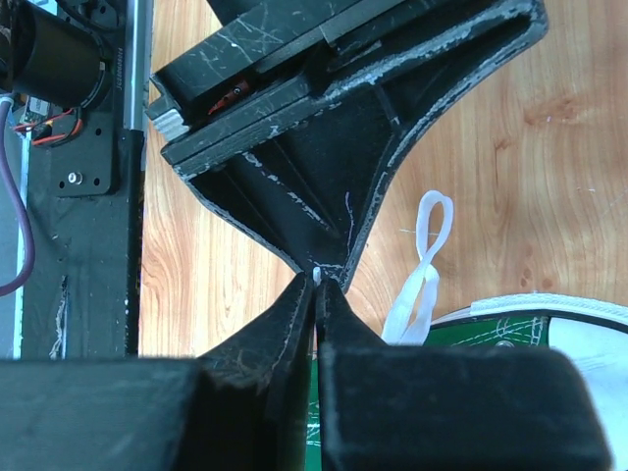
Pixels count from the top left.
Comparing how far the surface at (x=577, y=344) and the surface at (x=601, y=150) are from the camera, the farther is the surface at (x=601, y=150).
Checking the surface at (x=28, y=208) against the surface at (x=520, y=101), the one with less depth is the surface at (x=520, y=101).
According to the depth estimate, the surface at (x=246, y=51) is 10.0cm from the camera.
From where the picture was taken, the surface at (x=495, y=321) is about 19.5cm away.
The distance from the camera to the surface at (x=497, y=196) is 22.7cm.
